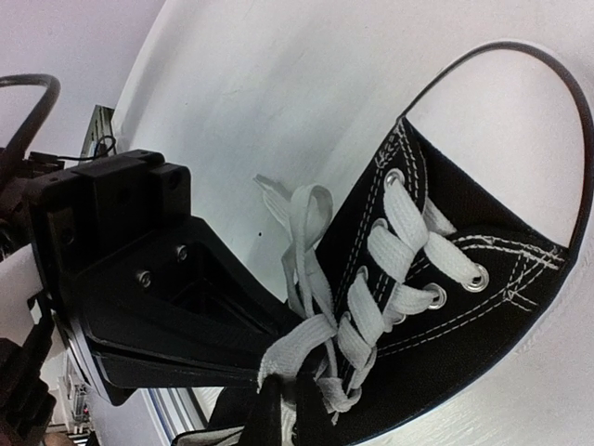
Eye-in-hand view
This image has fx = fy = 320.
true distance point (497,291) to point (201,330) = 9 cm.
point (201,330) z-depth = 9 cm.
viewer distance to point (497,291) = 8 cm.
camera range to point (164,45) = 37 cm.
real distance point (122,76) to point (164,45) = 18 cm.
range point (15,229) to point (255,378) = 13 cm.
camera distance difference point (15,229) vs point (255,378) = 2 cm.
